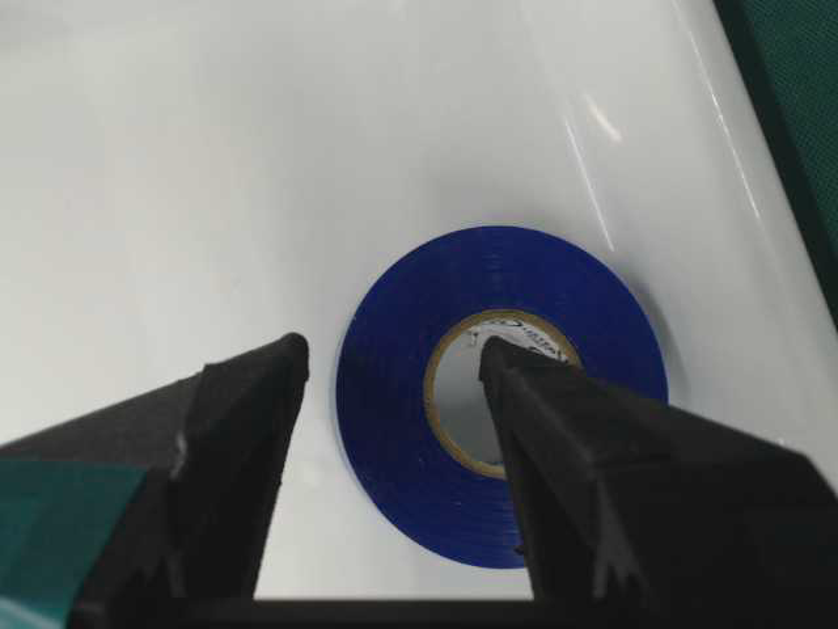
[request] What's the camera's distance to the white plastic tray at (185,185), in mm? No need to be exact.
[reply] 202
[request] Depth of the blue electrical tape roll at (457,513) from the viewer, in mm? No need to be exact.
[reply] 182
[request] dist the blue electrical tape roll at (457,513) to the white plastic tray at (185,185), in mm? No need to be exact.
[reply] 99
